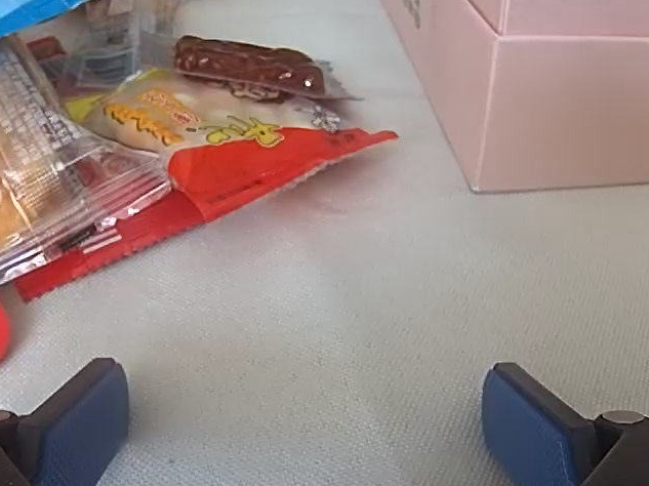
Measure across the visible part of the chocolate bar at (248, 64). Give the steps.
Actual size ≈ 5.1 cm
Edge pixels: (174, 52), (325, 78)
Size in the image = √((325 - 174)² + (78 - 52)²) = 153 px
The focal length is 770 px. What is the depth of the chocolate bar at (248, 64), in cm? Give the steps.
Distance from the camera = focal length · actual size / size in the image = 770 · 5.1 / 153 = 25.7 cm
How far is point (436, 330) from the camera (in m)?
0.181
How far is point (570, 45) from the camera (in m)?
0.200
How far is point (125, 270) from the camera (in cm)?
19.8
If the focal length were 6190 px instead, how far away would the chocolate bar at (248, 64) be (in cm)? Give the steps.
Distance from the camera = focal length · actual size / size in the image = 6190 · 5.1 / 153 = 206.3 cm
